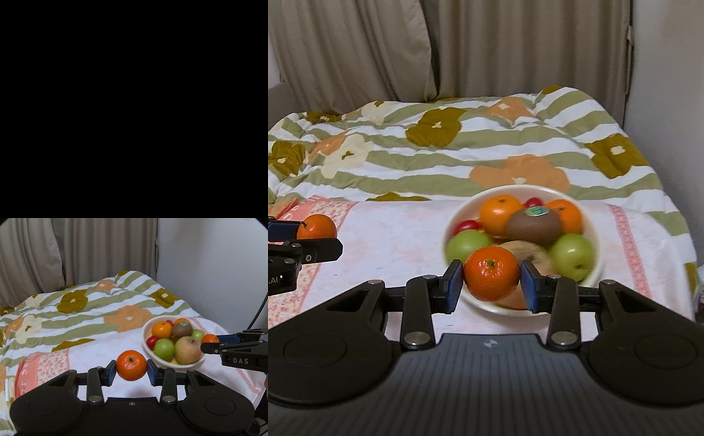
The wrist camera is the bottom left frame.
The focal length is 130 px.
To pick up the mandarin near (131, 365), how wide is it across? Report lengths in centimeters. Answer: approx. 3.6 cm
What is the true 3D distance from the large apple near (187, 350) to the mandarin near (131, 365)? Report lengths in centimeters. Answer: approx. 18.2 cm
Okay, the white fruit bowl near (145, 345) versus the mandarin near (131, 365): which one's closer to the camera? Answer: the mandarin
